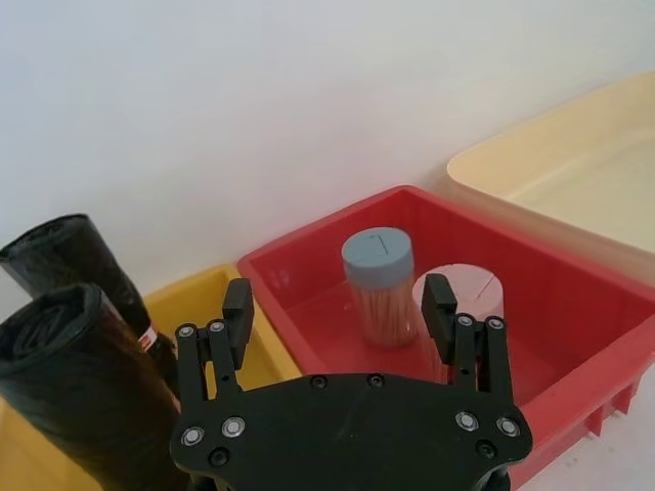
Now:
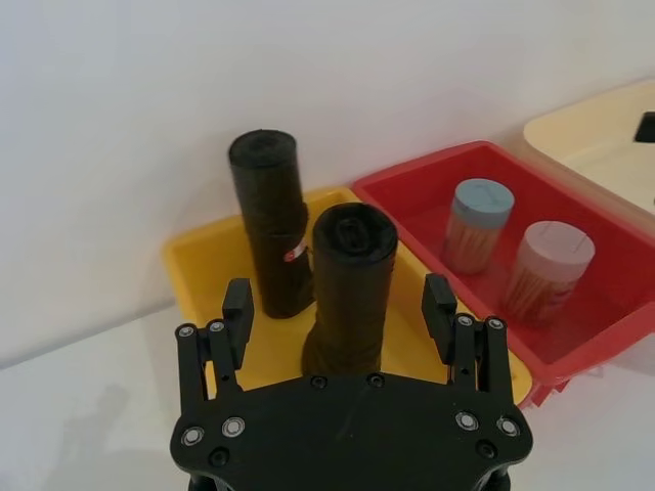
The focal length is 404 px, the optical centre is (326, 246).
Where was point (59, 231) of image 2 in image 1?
out of view
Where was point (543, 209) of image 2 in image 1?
[472, 251]
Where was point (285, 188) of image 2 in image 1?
[63, 277]
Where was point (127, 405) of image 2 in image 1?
out of view
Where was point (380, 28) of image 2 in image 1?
[209, 85]
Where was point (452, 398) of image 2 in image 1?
on the gripper
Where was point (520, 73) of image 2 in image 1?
[423, 106]
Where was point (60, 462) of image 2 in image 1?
out of view
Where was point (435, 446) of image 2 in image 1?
on the gripper
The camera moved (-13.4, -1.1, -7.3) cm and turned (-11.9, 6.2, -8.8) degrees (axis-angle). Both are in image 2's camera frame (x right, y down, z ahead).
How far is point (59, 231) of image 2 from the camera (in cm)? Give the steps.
In image 1: out of view, so can't triangulate
Depth ≈ 30.0 cm
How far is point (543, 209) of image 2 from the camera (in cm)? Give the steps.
In image 1: (472, 251)
Lens distortion: small
Without the rotation = (472, 251) rotated by (11.9, -6.2, 8.8) degrees = (430, 186)
Parallax in x = 430 − 543 = -113 px
Pixels from centre = 430 − 326 = 104 px
Depth = (focal length × move right − pixels from centre × move ahead) / parallax = (404 × (-13.4) − 104 × (-7.3)) / (-113) = (-5413.6 − (-759.2)) / (-113) = -4654.4 / (-113) = 41.2 cm
